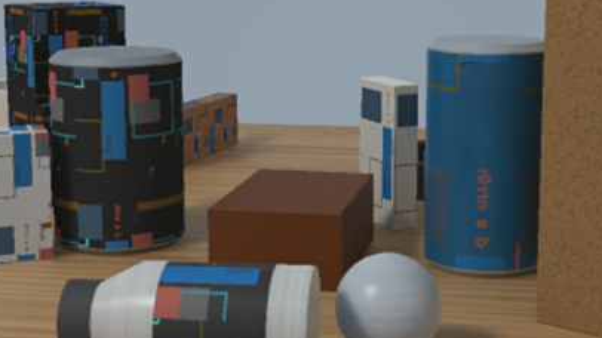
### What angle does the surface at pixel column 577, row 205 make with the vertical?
0 deg.

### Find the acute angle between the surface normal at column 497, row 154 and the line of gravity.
90 deg.

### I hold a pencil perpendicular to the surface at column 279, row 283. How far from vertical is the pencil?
29 deg.

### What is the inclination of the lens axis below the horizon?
12 deg.

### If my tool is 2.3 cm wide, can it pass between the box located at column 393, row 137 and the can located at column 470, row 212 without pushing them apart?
Yes.

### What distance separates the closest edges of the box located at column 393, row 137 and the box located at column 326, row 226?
2.4 cm.

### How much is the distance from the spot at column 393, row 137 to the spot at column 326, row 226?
12.7 cm.

